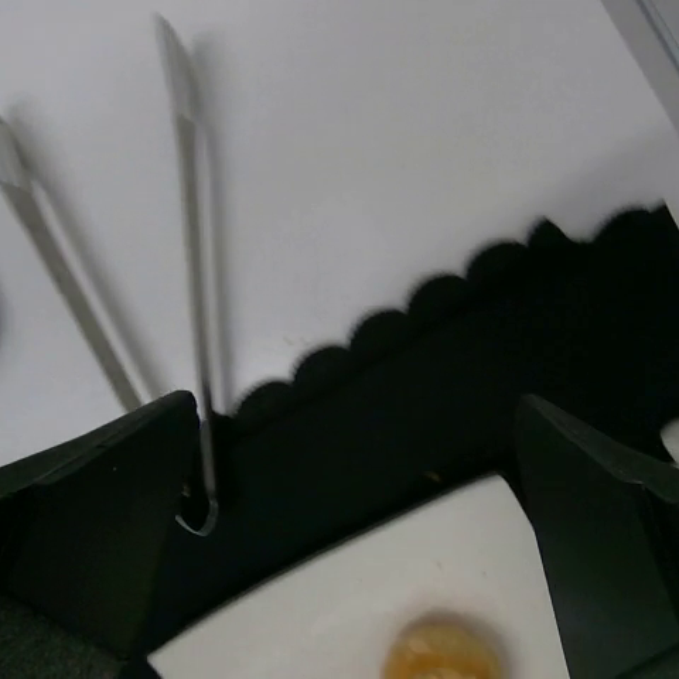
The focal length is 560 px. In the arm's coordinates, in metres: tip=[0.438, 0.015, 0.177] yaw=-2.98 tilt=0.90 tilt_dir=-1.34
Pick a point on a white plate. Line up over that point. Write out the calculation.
White plate: pixel (461, 555)
Spot straight below the gripper: (391, 379)
Offset right in the image ≈ 0.036 m
Offset up in the image ≈ -0.087 m
Image right, in the arm's axes = (cos(yaw), sin(yaw)) = (cos(-2.98), sin(-2.98)) = (-0.987, -0.161)
Image up, in the arm's axes = (-sin(yaw), cos(yaw)) = (0.161, -0.987)
Move = offset right × image right + offset up × image up = 0.036 × (-0.987, -0.161) + (-0.087) × (0.161, -0.987) = (-0.050, 0.080) m
New position = tip + move = (0.438, 0.015) + (-0.050, 0.080) = (0.388, 0.095) m
Length of the move = √((-0.050)² + 0.080²) = 0.094 m
Already lined up (within 0.02 m)? 0.094 ≥ 0.02, so no
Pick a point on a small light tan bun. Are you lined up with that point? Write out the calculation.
Small light tan bun: pixel (433, 650)
Spot straight below the gripper: (391, 379)
Offset right in the image ≈ 0.022 m
Offset up in the image ≈ -0.130 m
Image right, in the arm's axes = (cos(yaw), sin(yaw)) = (cos(-2.98), sin(-2.98)) = (-0.987, -0.161)
Image up, in the arm's axes = (-sin(yaw), cos(yaw)) = (0.161, -0.987)
Move = offset right × image right + offset up × image up = 0.022 × (-0.987, -0.161) + (-0.130) × (0.161, -0.987) = (-0.043, 0.125) m
New position = tip + move = (0.438, 0.015) + (-0.043, 0.125) = (0.395, 0.140) m
Length of the move = √((-0.043)² + 0.125²) = 0.132 m
Lined up (within 0.02 m)? 0.132 ≥ 0.02, so no
